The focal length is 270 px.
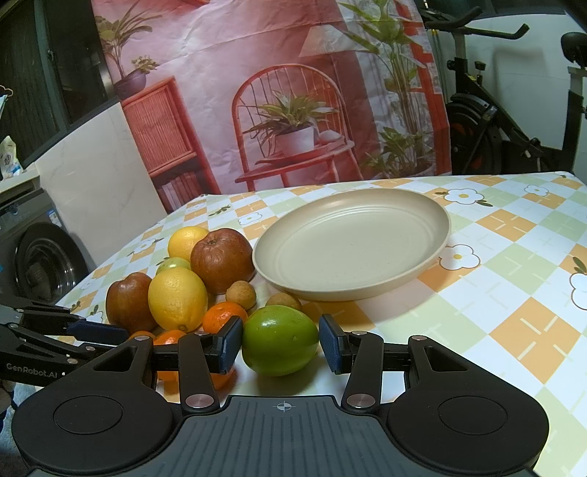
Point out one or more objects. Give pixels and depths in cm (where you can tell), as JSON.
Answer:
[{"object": "checked tablecloth", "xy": [514, 286], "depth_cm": 15.2}, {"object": "washing machine", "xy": [40, 257]}, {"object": "green fruit", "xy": [279, 341], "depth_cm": 12.9}]

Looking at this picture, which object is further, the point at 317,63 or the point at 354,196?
the point at 317,63

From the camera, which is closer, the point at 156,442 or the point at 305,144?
the point at 156,442

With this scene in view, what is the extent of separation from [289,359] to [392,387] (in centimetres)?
6.0

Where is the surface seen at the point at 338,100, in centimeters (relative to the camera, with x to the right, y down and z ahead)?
(20.7, -56.7, 86.4)

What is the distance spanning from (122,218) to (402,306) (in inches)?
51.96

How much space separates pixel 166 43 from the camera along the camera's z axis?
0.65 m

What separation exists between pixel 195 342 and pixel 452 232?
25.8 centimetres

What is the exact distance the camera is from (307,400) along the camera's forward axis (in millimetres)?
59

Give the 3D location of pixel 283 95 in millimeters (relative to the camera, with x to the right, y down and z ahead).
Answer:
(7, -551, 823)

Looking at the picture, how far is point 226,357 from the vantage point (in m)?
0.10

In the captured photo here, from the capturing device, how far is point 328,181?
993 mm

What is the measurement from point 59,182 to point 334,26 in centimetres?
140.8

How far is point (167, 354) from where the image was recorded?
88 millimetres

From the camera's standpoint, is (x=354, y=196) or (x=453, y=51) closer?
(x=354, y=196)

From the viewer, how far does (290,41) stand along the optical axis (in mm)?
731

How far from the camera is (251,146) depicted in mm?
885

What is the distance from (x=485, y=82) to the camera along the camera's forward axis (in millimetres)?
738
